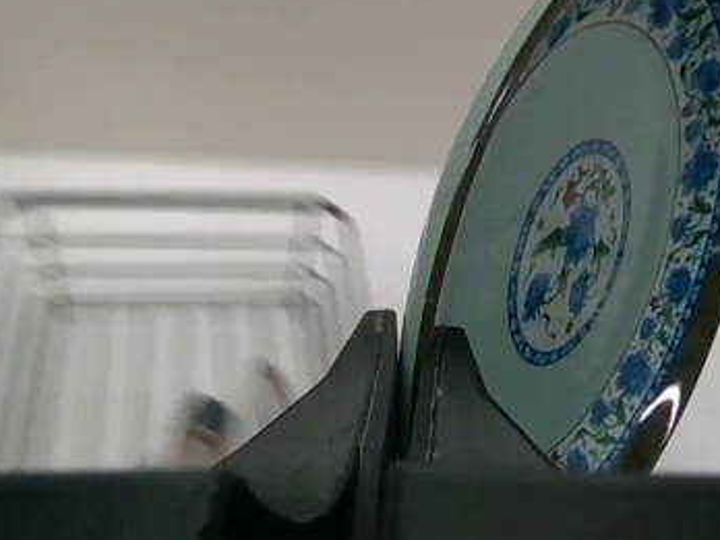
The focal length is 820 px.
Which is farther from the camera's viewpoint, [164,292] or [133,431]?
[164,292]

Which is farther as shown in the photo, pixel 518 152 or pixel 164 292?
pixel 164 292

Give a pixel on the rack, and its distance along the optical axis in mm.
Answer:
(58, 259), 690 mm

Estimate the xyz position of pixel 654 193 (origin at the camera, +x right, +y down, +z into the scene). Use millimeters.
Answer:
(75, -20, 201)

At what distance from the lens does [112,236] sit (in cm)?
70.8

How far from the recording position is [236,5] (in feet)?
2.232

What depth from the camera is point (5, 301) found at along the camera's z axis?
651mm

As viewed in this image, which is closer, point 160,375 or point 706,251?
point 706,251

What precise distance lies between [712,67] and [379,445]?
0.149m

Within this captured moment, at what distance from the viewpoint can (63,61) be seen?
71.1 cm

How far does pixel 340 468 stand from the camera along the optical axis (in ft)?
0.265

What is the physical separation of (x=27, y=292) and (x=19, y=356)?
0.061m

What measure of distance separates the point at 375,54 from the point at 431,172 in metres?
0.151

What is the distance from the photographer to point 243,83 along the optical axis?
74.3 cm

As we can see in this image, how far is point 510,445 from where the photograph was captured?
0.285 feet

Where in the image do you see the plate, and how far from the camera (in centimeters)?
(607, 207), 18.9 centimeters

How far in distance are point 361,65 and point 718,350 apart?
417 millimetres

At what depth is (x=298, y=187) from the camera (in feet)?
2.596

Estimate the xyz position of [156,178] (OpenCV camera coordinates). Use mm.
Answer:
(-185, -84, 770)
